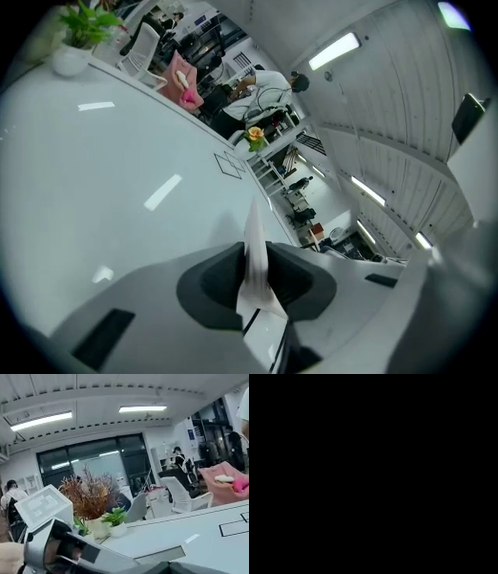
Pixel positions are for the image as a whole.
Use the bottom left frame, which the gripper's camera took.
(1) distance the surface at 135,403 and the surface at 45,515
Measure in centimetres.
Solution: Around 397.9 centimetres, point to point.
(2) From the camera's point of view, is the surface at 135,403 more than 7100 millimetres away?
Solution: no
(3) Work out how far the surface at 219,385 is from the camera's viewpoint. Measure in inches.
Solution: The camera is 115.3 inches from the surface at 219,385.
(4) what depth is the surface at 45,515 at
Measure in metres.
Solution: It's about 0.175 metres away.
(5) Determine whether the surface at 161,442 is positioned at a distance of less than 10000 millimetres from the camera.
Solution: yes
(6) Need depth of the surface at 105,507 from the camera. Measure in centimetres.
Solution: 57.3 centimetres or so.
